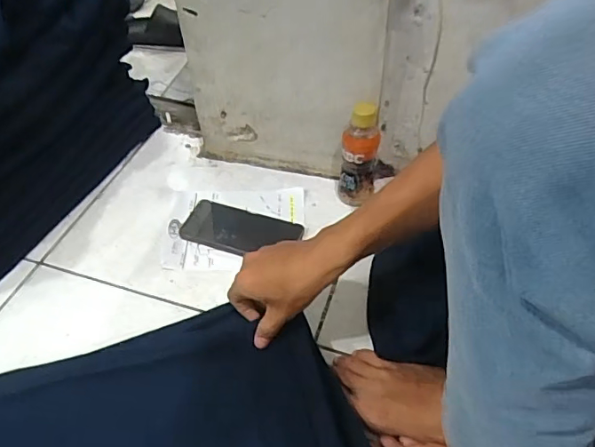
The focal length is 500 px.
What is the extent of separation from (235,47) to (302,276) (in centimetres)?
35.9

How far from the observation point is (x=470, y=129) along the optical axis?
8.62 inches

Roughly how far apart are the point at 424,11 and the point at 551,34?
473 millimetres

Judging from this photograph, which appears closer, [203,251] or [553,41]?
[553,41]

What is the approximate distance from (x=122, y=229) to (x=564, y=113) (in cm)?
64.4

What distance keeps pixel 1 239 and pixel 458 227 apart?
24.80 inches

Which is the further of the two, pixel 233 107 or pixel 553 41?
pixel 233 107

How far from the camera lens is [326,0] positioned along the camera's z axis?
0.610 m

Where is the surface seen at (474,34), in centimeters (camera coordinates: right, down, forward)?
(20.3, -22.1, 61.7)

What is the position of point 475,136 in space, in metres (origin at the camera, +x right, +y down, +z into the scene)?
(0.071, -0.035, 0.215)

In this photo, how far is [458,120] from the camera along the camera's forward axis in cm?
22.8

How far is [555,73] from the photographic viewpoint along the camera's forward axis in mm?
188

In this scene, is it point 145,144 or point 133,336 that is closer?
point 133,336

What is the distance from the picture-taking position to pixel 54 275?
652 mm

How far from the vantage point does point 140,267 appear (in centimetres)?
66.6

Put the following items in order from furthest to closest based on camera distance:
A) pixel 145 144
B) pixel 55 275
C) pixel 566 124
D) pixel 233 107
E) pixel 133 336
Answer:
pixel 145 144 > pixel 233 107 > pixel 55 275 > pixel 133 336 > pixel 566 124

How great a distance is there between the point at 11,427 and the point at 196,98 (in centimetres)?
51.6

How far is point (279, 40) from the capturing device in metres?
0.657

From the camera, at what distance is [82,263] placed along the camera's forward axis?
66.9cm

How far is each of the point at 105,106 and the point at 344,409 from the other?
0.621 m

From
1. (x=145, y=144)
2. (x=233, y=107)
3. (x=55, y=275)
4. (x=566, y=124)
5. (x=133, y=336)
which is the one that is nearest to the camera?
(x=566, y=124)

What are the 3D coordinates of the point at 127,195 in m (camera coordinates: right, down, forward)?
(-0.275, -0.044, 0.770)

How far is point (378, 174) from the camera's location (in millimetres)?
789
